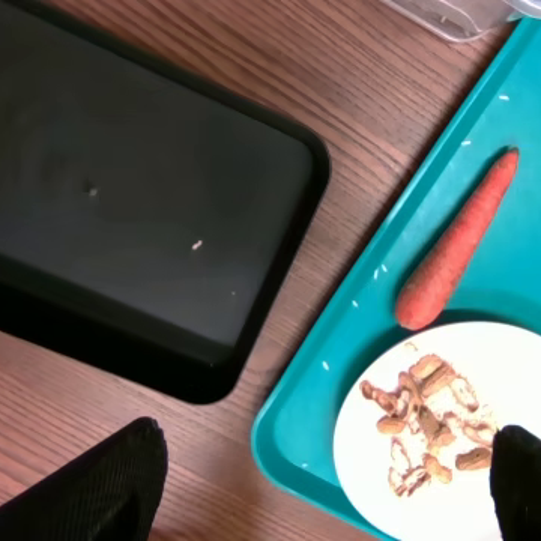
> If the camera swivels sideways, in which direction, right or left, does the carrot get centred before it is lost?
Right.
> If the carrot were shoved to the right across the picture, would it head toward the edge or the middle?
The edge.
